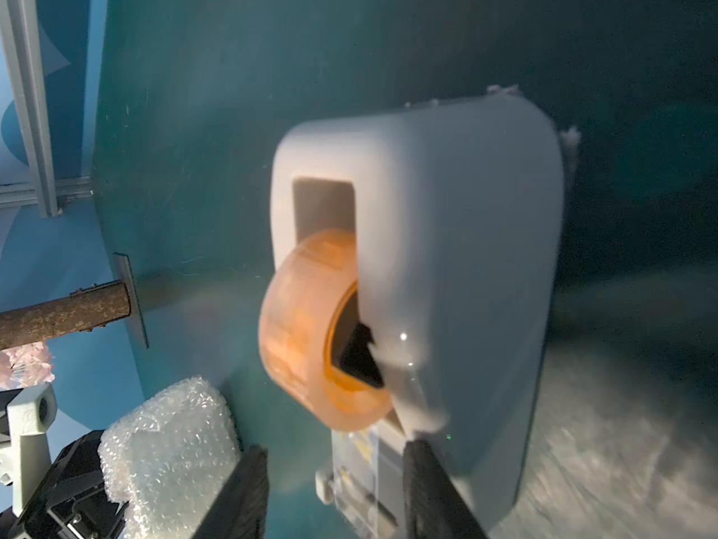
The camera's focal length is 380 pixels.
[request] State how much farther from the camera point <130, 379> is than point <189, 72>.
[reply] Close to 55.5 cm.
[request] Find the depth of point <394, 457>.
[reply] That's 10.5 cm.
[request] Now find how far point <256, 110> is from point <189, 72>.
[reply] Roughly 8.8 cm.
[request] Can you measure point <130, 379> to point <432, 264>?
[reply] The distance is about 91.2 cm.
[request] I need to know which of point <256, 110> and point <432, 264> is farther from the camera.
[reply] Point <256, 110> is further.
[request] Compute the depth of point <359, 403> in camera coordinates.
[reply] I'd say 8.9 cm.
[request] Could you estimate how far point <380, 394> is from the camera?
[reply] Approximately 9.2 cm.
